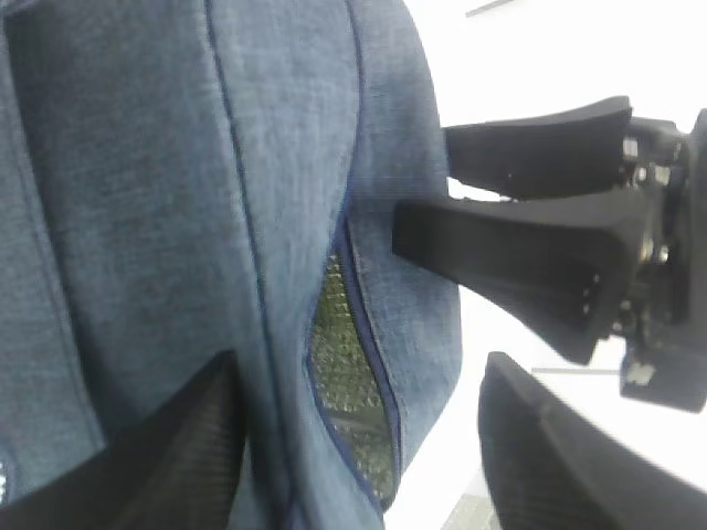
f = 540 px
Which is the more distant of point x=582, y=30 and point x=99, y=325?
point x=582, y=30

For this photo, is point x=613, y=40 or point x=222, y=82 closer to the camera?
point x=222, y=82

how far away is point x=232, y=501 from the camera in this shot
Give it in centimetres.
approximately 11.2 centimeters

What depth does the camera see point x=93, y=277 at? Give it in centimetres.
approximately 12.1 centimeters

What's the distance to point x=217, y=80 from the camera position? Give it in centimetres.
approximately 10.7 centimeters

